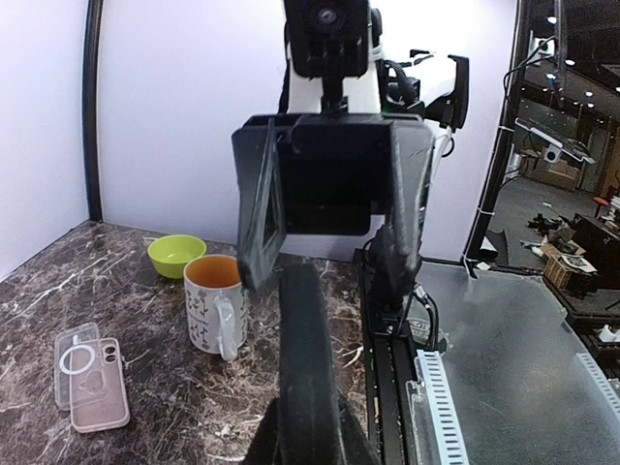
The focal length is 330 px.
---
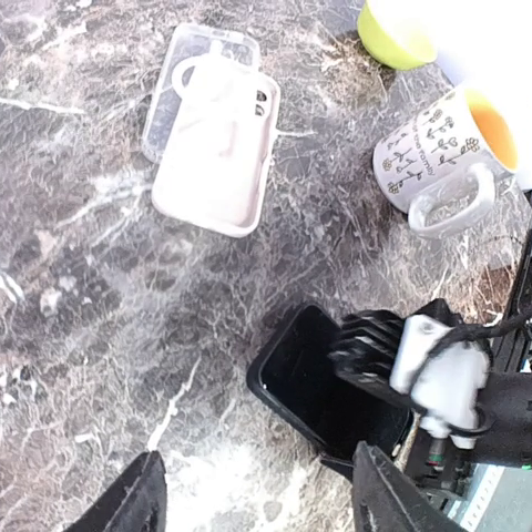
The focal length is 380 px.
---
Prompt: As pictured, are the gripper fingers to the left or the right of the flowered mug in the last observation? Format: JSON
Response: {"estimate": "left"}

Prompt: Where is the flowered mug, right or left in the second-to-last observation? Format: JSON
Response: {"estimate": "left"}

